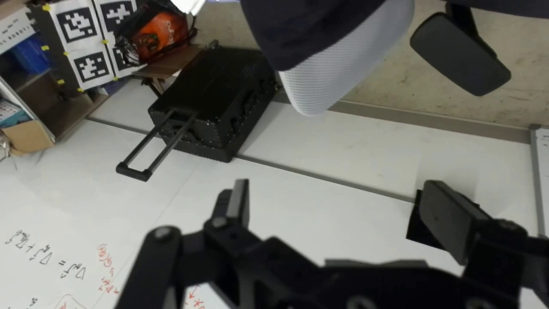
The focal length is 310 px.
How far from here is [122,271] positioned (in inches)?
51.90

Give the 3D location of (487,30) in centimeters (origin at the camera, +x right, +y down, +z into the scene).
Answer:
(86.2, -50.5, 127.5)

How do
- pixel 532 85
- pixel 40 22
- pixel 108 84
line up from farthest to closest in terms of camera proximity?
1. pixel 108 84
2. pixel 40 22
3. pixel 532 85

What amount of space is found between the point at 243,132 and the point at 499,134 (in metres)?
1.233

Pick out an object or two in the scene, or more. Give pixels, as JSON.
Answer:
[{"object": "armrest", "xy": [461, 53]}]

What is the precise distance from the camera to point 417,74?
4.919ft

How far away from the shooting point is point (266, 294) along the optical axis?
3.94 inches

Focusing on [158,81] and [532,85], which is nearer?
[532,85]

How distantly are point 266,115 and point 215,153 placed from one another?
40.3cm

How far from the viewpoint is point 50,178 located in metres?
1.697

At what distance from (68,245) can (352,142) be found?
1.420 meters

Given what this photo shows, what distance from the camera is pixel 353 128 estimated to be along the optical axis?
1641 millimetres

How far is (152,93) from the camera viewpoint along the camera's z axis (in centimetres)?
207.1

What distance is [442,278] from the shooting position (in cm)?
9.3

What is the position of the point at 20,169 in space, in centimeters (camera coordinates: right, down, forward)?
(-142.1, 8.1, 176.6)

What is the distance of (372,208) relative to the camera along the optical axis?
136.4 cm

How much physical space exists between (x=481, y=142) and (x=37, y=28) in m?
2.249

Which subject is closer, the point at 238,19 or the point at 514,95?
the point at 514,95
